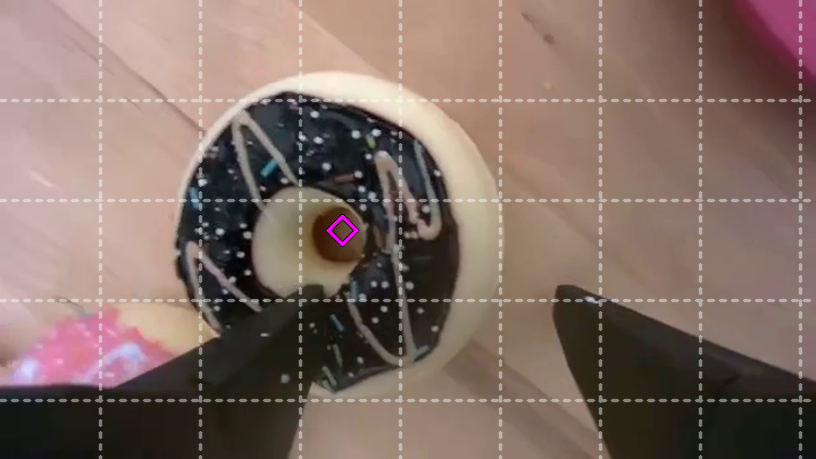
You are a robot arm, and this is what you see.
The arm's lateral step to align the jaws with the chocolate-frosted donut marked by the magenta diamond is 28 millimeters to the left.
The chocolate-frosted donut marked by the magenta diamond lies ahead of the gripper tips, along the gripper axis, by 12 millimeters.
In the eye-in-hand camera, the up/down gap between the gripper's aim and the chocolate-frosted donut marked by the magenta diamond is 16 millimeters up.
